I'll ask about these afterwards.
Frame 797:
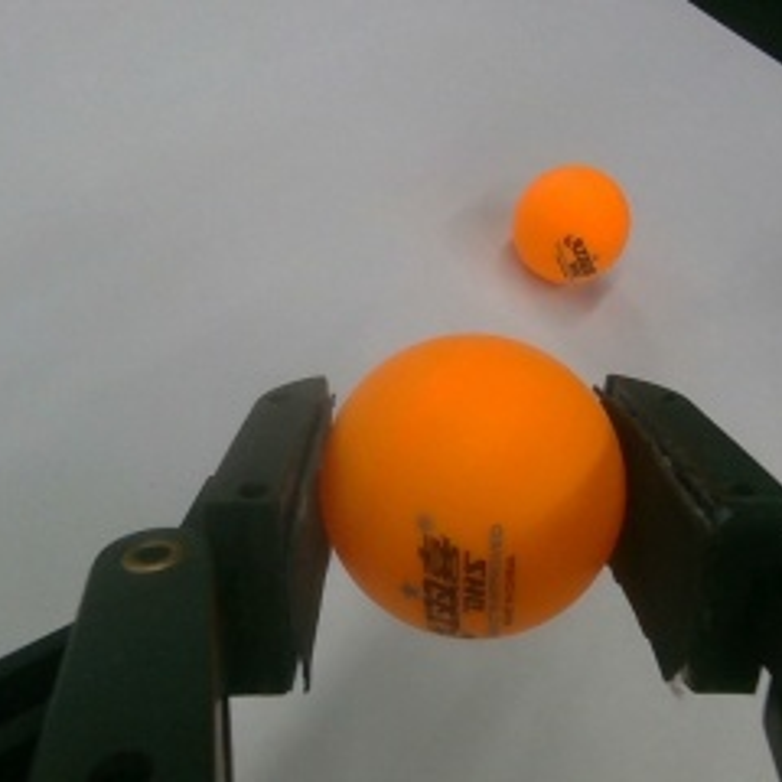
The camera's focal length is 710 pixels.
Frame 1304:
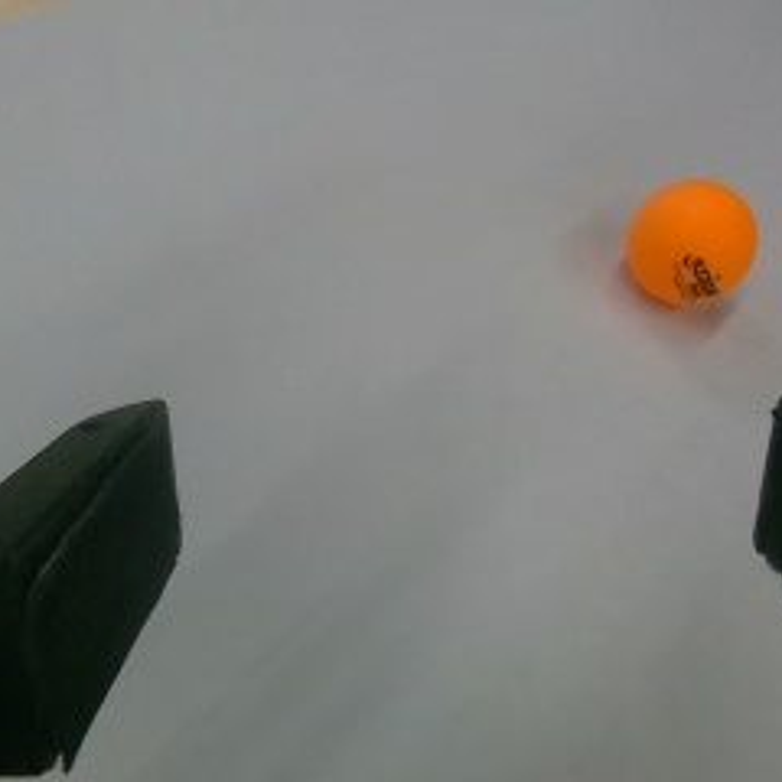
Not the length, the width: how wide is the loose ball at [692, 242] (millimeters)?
roughly 39 millimeters
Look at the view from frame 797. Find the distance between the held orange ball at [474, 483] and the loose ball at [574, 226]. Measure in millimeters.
roughly 180 millimeters
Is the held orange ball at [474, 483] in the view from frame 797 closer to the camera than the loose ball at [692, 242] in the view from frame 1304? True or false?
true
